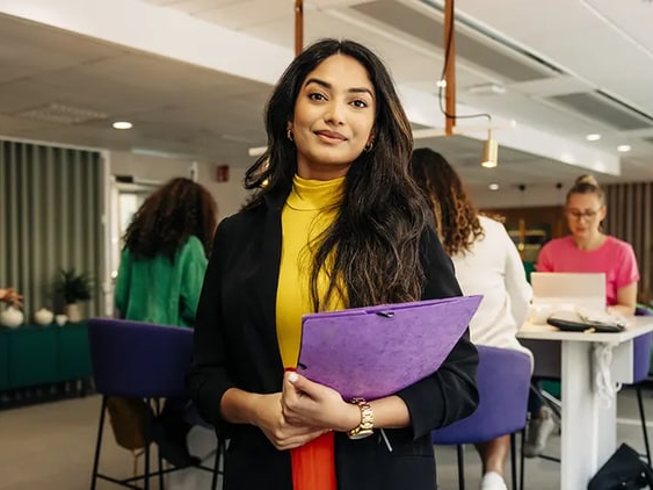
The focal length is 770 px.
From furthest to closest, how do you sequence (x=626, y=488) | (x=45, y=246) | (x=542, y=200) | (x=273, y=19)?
(x=542, y=200) > (x=45, y=246) > (x=273, y=19) > (x=626, y=488)

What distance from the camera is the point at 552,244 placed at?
4200 millimetres

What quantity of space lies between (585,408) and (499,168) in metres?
6.58

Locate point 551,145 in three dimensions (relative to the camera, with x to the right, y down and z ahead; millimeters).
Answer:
(2377, -1048, 8151)

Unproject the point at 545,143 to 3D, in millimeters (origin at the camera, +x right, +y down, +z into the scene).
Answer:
(2276, -1054, 8010)

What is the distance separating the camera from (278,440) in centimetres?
110

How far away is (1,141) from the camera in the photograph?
6.74 m

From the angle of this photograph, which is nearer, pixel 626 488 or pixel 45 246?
pixel 626 488

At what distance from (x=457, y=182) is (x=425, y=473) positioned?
1.60 m

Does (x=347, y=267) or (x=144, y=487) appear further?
(x=144, y=487)

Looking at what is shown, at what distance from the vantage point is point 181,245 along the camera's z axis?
3.19m

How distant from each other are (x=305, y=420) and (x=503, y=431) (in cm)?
151

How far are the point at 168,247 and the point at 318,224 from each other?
2.06 m

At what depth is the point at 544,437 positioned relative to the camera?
3876 mm

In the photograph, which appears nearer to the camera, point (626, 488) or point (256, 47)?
point (626, 488)

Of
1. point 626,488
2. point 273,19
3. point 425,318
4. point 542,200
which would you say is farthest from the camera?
point 542,200

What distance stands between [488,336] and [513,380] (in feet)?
0.92

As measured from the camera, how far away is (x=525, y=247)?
12.5 meters

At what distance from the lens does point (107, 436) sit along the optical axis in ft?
17.2

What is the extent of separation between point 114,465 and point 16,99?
2418mm

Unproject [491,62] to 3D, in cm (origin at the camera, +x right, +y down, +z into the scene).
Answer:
(104, -115, 488)

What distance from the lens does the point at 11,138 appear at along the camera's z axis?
6760 mm

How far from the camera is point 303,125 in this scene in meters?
1.22
